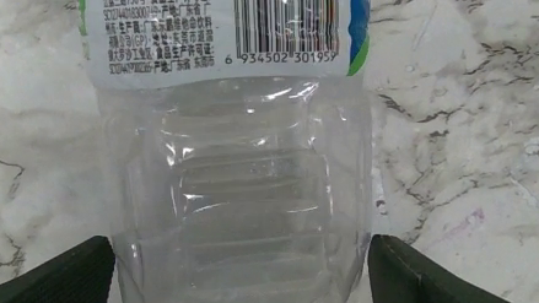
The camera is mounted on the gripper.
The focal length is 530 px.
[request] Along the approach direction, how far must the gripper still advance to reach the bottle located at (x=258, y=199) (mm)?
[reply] 13 millimetres.
